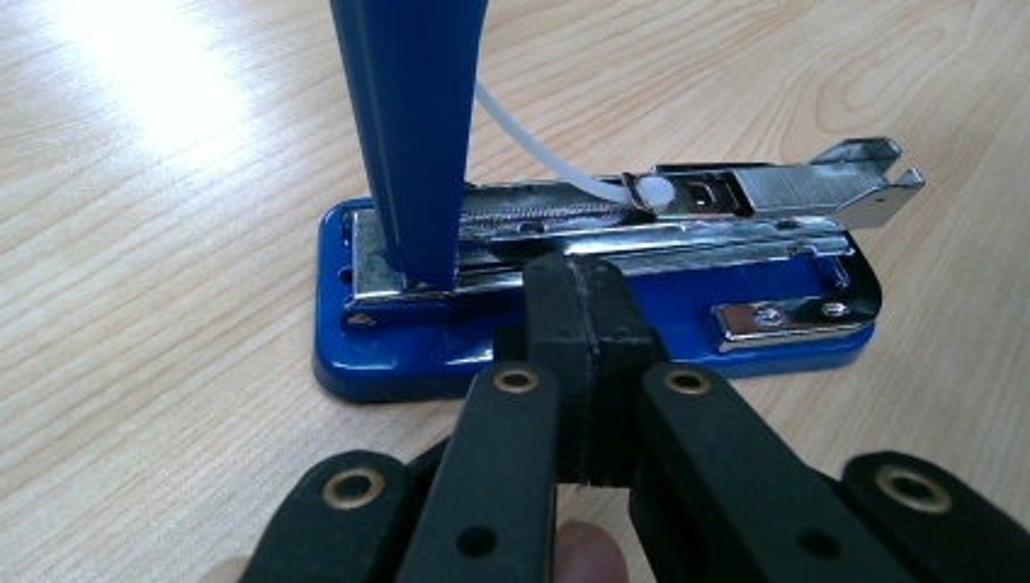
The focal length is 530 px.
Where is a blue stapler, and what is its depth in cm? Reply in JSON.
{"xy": [739, 258], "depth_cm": 11.8}
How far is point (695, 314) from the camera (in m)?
0.120
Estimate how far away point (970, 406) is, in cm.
13.0
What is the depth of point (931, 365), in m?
0.135
